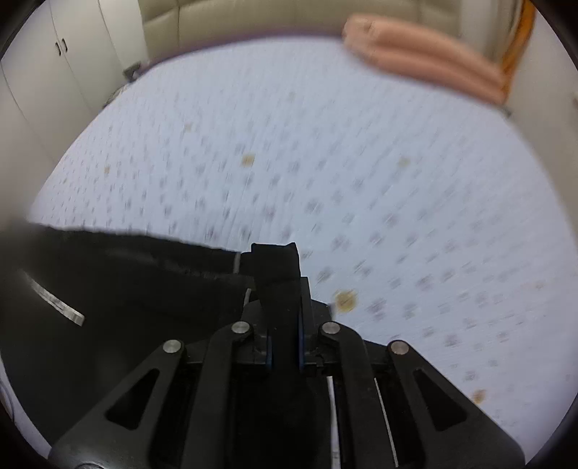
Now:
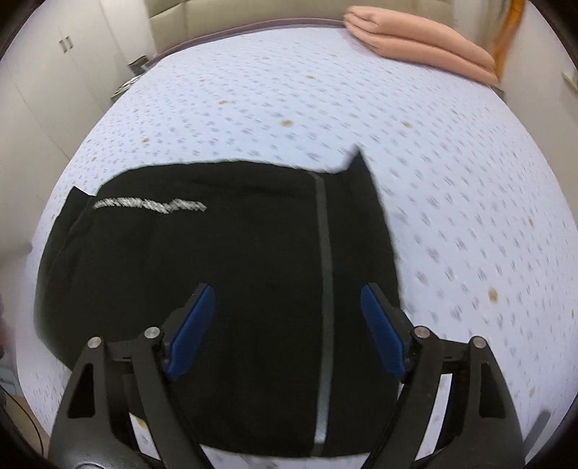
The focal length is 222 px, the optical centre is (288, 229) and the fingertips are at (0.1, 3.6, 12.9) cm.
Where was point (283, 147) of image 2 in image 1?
[236, 194]
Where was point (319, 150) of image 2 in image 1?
[277, 202]
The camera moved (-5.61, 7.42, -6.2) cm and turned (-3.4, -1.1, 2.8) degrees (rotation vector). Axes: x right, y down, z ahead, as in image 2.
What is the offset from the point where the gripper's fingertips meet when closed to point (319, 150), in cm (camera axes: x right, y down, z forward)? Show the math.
Match in image 1: (277, 202)
Lens distortion: too large to triangulate
Depth by eye: about 32.5 cm
Right of the camera: about 4.8 cm
Down from the camera: about -12.2 cm
From the fingertips = (right, down, depth) - fingertips = (4.8, -12.2, 32.5) - (0.1, 3.6, 12.9) = (4.7, -15.8, 19.6) cm
Between the fingers? no
